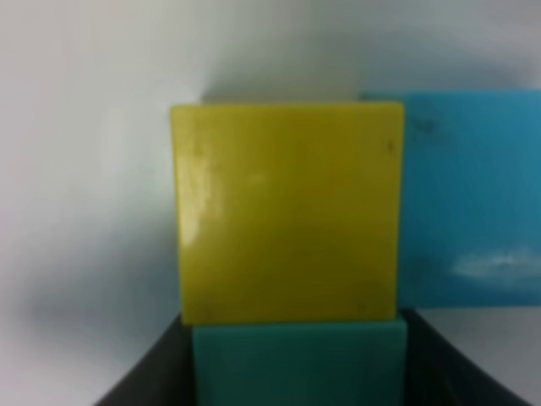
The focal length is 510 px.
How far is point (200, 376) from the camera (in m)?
0.100
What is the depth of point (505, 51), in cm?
12.4
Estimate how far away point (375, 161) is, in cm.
9.1
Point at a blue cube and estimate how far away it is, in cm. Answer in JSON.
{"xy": [469, 199], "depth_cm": 9.4}
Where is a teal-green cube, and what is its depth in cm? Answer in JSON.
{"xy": [298, 364], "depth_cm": 9.9}
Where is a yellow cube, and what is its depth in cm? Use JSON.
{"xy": [287, 211], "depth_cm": 9.3}
